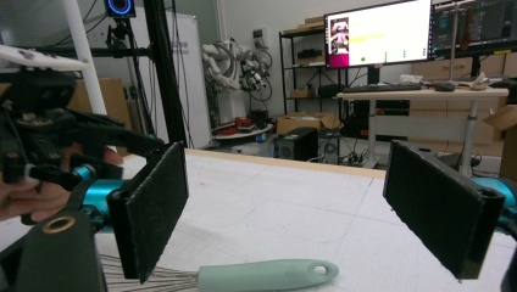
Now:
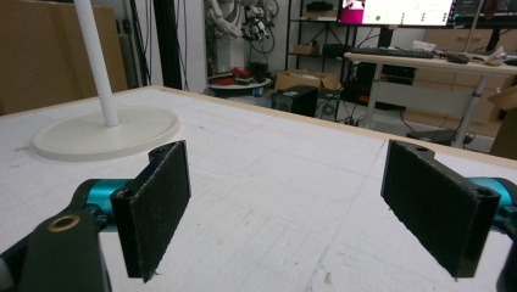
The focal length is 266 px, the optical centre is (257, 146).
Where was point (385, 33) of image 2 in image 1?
[373, 71]
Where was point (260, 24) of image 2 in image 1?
[256, 76]
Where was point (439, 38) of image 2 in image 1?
[425, 69]
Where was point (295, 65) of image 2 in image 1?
[294, 108]
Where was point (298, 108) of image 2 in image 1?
[300, 150]
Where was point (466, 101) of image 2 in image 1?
[463, 125]
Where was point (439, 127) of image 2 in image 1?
[444, 152]
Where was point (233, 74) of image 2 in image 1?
[235, 124]
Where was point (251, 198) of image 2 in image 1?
[247, 248]
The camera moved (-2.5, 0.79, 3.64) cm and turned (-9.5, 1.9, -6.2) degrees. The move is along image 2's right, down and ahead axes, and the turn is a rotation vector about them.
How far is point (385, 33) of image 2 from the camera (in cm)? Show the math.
Match in image 1: (373, 71)
Lens distortion: small
Corrected for the turn = (373, 71) rotated by (9.5, -1.9, 6.2) degrees = (379, 36)
Disparity in x = 379 - 385 = -6 px, too small to triangulate
Depth ≈ 171.0 cm
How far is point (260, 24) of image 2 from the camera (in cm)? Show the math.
Match in image 1: (256, 76)
Lens distortion: small
Corrected for the turn = (256, 76) rotated by (9.5, -1.9, 6.2) degrees = (257, 26)
Disparity in x = 257 - 260 = -3 px, too small to triangulate
Depth ≈ 317.1 cm
